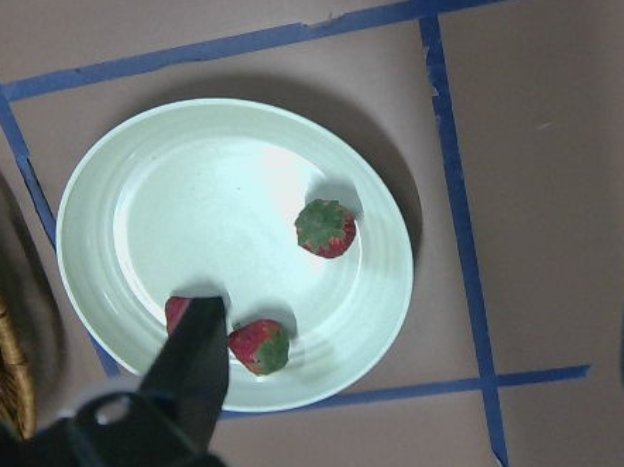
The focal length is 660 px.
fingertips to the plate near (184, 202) along approach axis (mm): 203
lateral correction for the strawberry near (325, 225) (mm): 41 left
fingertip-to-plate lateral offset (mm): 122 left
approach-axis distance from fingertips to the strawberry near (325, 225) (mm): 177
